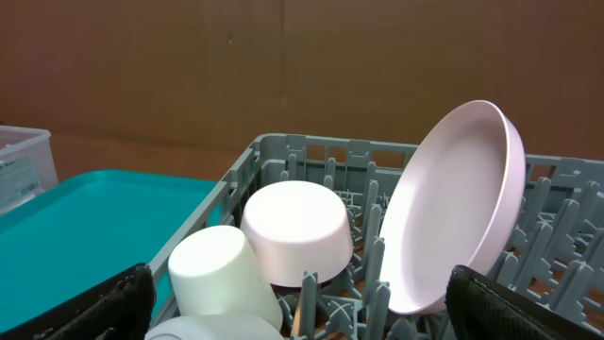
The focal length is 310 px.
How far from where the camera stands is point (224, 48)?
580 mm

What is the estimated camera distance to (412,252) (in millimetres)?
303

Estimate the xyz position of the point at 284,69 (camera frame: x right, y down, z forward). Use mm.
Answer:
(-27, -187, 575)

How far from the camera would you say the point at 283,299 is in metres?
0.274

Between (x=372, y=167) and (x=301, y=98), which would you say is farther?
(x=301, y=98)

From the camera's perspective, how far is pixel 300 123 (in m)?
0.615

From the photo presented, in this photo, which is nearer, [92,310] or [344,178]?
[92,310]

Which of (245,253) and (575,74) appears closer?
(245,253)

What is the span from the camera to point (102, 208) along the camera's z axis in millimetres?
455

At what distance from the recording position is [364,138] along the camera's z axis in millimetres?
601

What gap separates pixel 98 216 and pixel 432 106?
57.0cm

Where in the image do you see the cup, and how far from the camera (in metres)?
(222, 274), 0.202 metres

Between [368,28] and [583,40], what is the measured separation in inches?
12.79

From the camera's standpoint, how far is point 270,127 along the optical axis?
633 mm

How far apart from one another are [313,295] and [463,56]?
47.1 centimetres

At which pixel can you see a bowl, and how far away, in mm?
[297, 231], 265 mm

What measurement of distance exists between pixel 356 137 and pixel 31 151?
522 millimetres

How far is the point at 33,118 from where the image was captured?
76.1cm

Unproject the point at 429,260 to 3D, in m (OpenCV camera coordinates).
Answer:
(0.116, 0.081, 0.271)

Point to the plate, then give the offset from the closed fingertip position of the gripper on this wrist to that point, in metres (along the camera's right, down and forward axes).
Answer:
(453, 208), offset (0.135, 0.000, 0.171)
